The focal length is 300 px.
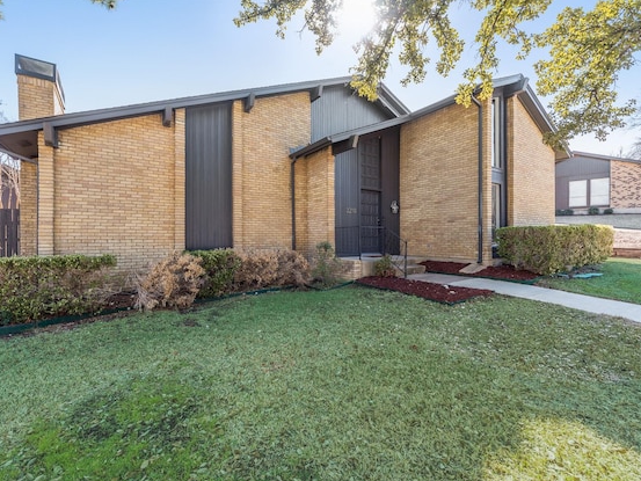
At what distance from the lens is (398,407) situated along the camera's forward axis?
273 centimetres

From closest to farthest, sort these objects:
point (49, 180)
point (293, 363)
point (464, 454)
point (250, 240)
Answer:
point (464, 454) < point (293, 363) < point (49, 180) < point (250, 240)

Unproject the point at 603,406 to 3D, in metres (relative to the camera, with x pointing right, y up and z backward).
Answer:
(2.58, -1.52, -2.87)

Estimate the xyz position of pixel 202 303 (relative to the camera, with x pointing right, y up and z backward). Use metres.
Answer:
(-2.66, -1.40, -6.54)

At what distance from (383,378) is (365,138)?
312 inches

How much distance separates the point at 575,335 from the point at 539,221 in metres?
8.36

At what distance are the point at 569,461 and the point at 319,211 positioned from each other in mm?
7878

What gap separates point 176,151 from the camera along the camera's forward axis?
782cm

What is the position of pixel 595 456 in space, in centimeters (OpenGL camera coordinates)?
(195, -154, -222)

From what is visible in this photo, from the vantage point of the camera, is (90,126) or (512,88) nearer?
(90,126)

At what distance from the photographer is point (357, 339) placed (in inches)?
174

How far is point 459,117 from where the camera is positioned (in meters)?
10.2

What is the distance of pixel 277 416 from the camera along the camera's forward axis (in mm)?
2560

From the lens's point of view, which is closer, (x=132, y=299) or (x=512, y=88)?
(x=132, y=299)

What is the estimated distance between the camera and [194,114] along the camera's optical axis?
828 centimetres

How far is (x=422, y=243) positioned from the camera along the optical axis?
36.5ft

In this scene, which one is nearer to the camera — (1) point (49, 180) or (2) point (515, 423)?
(2) point (515, 423)

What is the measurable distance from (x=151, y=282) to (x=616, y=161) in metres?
29.9

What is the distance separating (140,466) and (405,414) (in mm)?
2077

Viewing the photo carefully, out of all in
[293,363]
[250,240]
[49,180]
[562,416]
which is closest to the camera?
[562,416]

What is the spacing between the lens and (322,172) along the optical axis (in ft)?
30.6

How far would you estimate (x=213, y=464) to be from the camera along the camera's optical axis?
2.04 meters

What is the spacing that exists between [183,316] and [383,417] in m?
4.25
